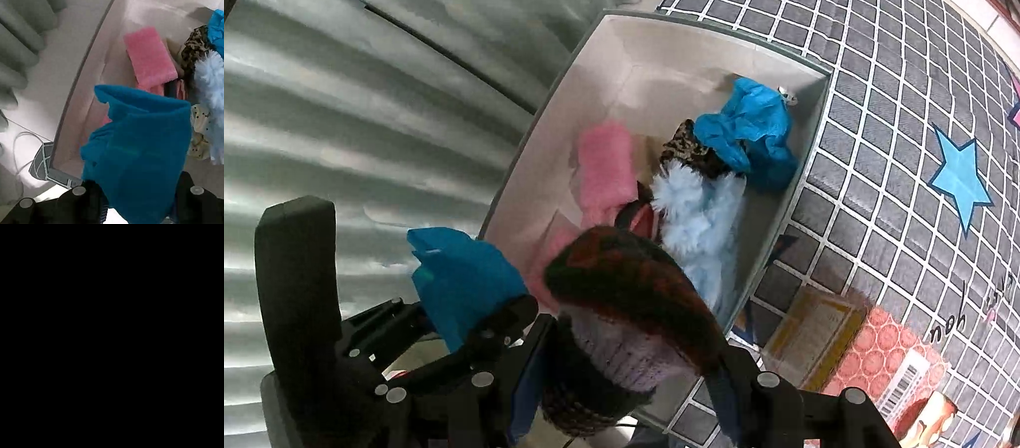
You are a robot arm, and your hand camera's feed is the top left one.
Can you estimate how wide the pink towel at (150, 56) actually is?
Answer: 4.2 cm
